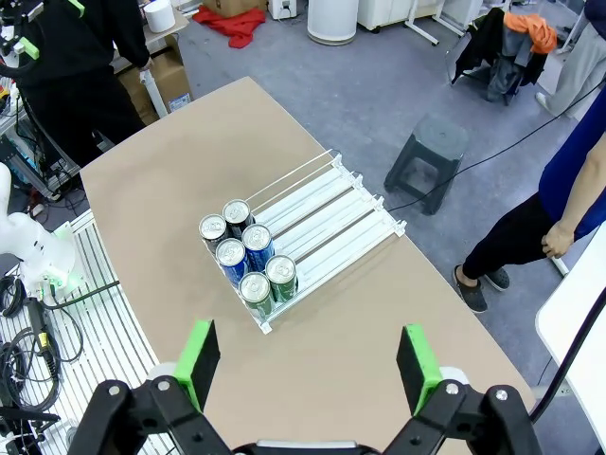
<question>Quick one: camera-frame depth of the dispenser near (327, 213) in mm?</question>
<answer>Its depth is about 764 millimetres.</answer>
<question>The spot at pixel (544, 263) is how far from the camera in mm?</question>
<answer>1697 millimetres.</answer>
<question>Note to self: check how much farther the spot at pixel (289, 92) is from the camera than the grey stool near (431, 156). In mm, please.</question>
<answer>677 millimetres.</answer>
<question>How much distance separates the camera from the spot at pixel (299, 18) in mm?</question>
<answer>The camera is 2566 millimetres from the spot at pixel (299, 18).</answer>
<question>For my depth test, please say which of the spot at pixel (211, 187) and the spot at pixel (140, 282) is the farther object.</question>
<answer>It's the spot at pixel (211, 187).</answer>
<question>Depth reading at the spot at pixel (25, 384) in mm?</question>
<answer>The spot at pixel (25, 384) sits about 685 millimetres away.</answer>
